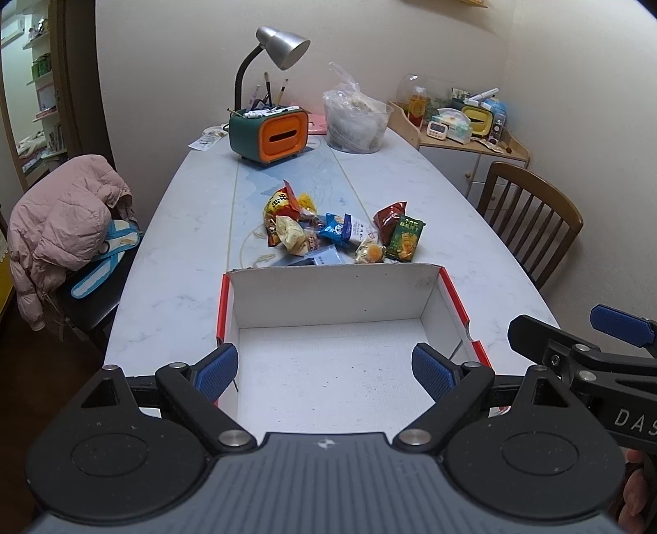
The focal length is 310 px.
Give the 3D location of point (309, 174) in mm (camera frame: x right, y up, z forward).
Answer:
(-43, 268, 795)

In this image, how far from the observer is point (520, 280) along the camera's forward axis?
0.54 metres

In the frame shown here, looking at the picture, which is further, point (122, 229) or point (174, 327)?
point (122, 229)

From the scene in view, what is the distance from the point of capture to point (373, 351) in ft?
1.36

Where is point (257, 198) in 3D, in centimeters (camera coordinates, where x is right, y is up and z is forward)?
(-15.8, 17.7, 68.8)

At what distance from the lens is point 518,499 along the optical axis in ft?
0.12

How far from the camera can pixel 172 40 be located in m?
0.83

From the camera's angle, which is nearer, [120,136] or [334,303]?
[334,303]

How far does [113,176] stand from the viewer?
37.47 inches

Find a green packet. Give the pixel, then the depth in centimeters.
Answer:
[404, 238], 54.7 centimeters

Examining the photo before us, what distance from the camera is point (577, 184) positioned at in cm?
87.8

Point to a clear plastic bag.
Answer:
[354, 119]

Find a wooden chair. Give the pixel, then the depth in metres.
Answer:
(529, 214), 1.041 metres

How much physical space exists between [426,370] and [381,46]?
1348mm

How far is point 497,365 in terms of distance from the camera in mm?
402

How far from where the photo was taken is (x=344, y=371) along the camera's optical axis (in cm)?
38.8

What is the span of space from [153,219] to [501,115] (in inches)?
56.66

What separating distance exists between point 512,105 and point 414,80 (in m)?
0.55

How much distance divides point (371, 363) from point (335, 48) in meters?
1.20

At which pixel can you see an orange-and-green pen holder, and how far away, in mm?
(269,134), 745 mm

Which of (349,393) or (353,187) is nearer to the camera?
(349,393)

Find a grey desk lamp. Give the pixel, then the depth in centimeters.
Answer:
[283, 41], 75.7 centimeters
